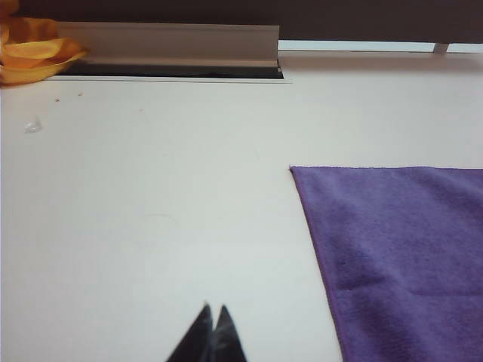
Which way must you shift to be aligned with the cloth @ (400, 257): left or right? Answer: right
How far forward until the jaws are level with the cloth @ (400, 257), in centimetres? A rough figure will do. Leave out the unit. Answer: 13
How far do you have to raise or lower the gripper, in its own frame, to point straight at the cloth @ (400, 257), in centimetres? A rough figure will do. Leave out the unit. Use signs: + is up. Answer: -9
